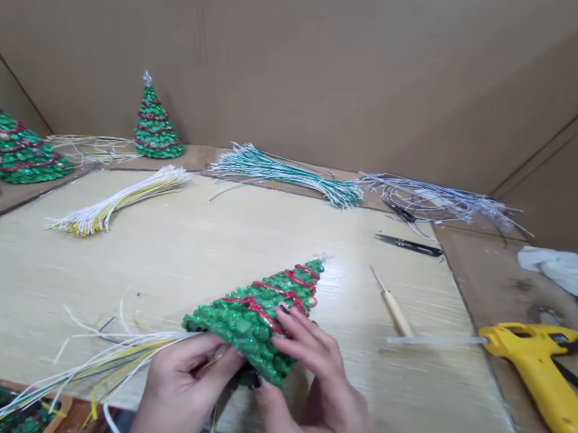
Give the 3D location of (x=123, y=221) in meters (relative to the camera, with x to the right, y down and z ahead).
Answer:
(-0.254, 0.010, 0.348)

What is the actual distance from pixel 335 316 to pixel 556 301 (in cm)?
31.7

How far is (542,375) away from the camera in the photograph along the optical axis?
23.1 cm

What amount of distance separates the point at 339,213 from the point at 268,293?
28.6 cm

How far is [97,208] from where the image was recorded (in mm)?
334

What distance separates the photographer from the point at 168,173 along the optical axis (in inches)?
16.71

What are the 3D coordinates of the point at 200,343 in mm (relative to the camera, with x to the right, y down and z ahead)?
(-64, 122, 164)

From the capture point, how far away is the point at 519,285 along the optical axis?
357 millimetres

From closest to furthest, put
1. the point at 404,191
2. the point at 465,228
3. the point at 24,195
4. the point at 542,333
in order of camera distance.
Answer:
the point at 542,333 → the point at 24,195 → the point at 465,228 → the point at 404,191

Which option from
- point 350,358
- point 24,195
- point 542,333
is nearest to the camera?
point 350,358

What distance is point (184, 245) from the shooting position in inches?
12.94

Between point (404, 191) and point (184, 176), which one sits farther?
point (404, 191)

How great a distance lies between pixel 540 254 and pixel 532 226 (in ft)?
7.475

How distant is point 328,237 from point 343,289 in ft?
0.379

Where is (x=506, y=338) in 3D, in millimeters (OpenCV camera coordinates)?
(221, 167, 249)

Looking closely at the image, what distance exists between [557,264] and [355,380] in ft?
1.261

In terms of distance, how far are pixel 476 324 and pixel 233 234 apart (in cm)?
34.8

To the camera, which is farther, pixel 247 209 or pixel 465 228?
pixel 465 228

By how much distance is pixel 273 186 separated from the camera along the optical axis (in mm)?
486

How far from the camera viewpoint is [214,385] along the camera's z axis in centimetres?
15.3

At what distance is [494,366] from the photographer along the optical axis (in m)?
0.252

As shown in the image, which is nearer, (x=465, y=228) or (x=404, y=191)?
(x=465, y=228)

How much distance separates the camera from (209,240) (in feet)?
1.134
